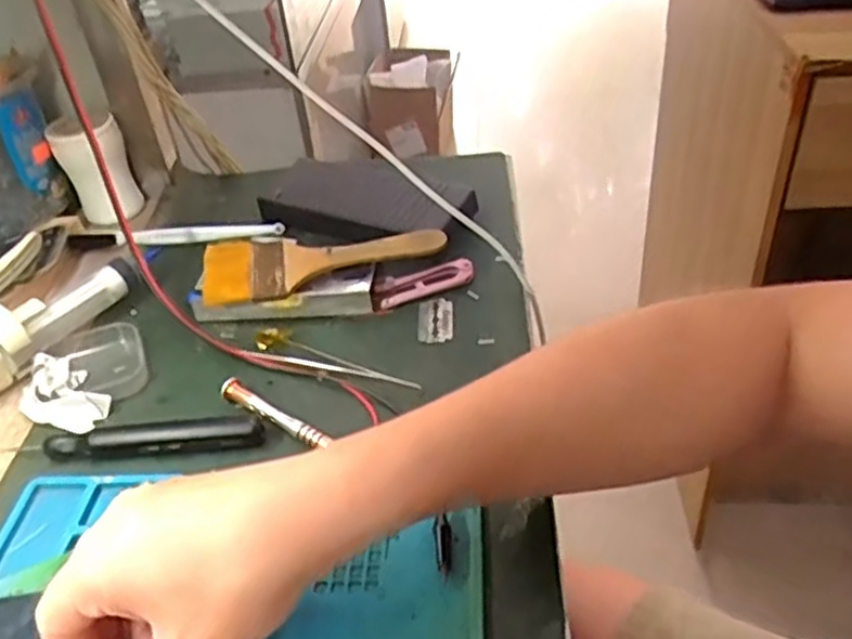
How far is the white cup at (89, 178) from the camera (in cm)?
60.7
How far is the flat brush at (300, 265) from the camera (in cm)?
50.2
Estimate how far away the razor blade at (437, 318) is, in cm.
49.4
